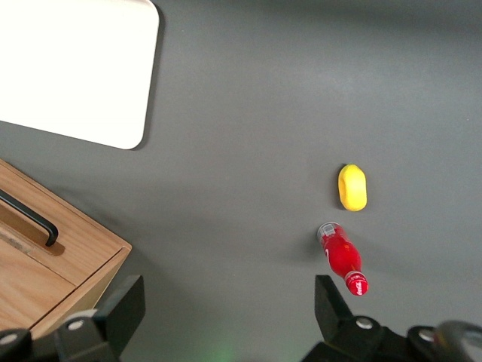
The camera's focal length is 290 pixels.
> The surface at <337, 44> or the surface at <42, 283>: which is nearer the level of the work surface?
the surface at <337, 44>
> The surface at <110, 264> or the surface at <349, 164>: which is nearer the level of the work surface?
the surface at <349, 164>
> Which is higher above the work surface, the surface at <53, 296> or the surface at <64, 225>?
the surface at <53, 296>
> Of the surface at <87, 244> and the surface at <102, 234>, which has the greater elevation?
the surface at <87, 244>
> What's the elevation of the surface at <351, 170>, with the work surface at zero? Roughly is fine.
3 centimeters
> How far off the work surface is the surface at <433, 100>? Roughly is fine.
0 centimeters
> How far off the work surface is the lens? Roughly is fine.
55 centimeters
